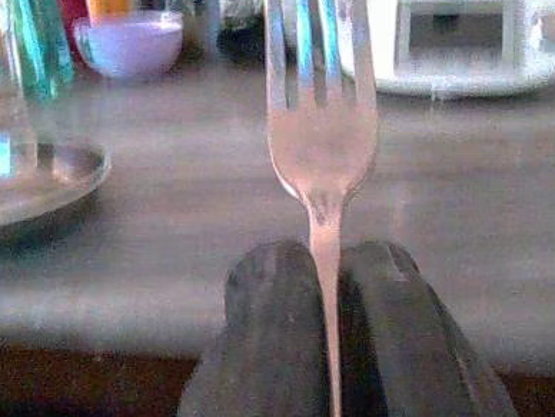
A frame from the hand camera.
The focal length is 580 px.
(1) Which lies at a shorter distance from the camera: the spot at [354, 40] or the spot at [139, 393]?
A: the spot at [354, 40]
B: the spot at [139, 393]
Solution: A: the spot at [354, 40]
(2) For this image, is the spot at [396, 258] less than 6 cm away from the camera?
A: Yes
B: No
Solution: B: No
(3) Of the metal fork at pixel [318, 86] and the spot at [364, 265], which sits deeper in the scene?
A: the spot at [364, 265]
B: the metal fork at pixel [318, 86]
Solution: B: the metal fork at pixel [318, 86]
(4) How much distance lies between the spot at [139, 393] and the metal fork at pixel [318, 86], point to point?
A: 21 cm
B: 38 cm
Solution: A: 21 cm
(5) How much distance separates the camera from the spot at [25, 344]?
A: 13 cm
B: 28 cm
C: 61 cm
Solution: B: 28 cm
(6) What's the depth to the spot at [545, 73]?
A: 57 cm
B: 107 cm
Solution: A: 57 cm
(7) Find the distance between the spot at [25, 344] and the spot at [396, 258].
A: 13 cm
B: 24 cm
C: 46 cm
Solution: B: 24 cm
